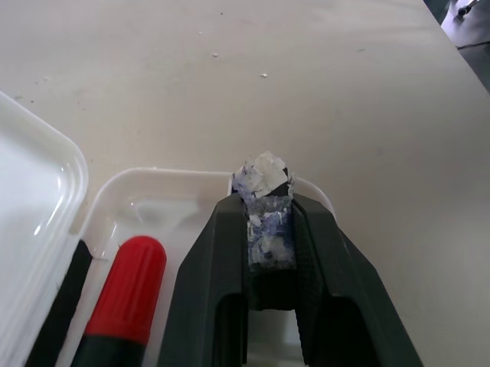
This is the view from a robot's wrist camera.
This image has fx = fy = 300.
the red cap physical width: 2 centimeters.
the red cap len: 3 centimeters.
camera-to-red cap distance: 10 centimeters.
